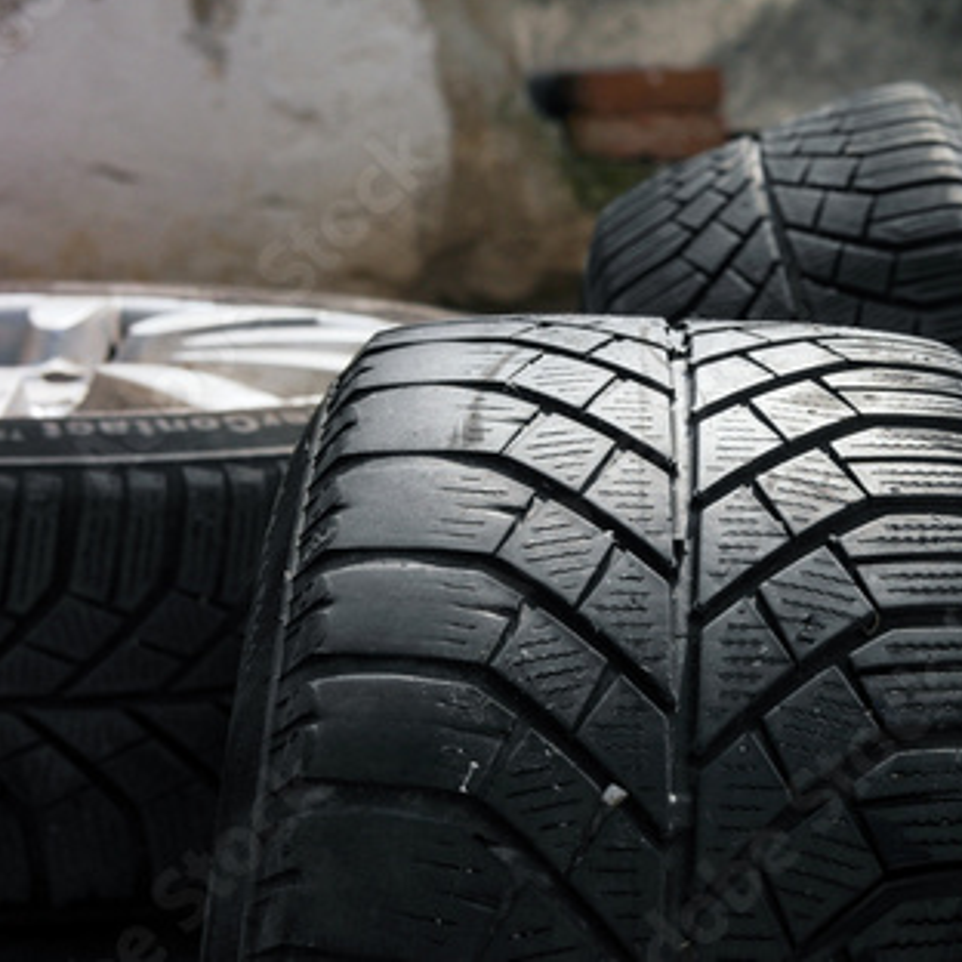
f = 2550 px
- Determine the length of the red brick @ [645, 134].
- Around 230 mm, longest side.
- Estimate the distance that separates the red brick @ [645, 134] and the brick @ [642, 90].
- 66 mm or so.
